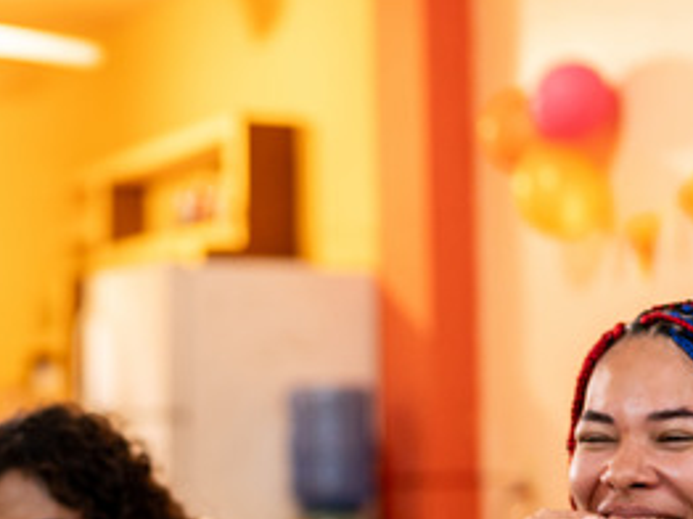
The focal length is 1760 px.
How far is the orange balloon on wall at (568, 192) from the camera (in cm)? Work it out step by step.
Endpoints: (511, 192), (612, 192)
Actual span ≈ 27.7 cm
Span in the image = 612 - 511 = 101 px
Depth = focal length * actual span / span in the image = 1760 * 27.7 / 101 = 482.7 cm
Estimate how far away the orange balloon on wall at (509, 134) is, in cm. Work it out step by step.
Endpoints: (506, 85), (507, 173)
Actual span ≈ 24.4 cm
Span in the image = sqrt((507 - 506)^2 + (173 - 85)^2) = 88 px
Depth = focal length * actual span / span in the image = 1760 * 24.4 / 88 = 488.0 cm
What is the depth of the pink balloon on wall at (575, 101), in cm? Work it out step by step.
Endpoints: (532, 101), (618, 101)
Actual span ≈ 23.3 cm
Span in the image = 618 - 532 = 86 px
Depth = focal length * actual span / span in the image = 1760 * 23.3 / 86 = 476.8 cm
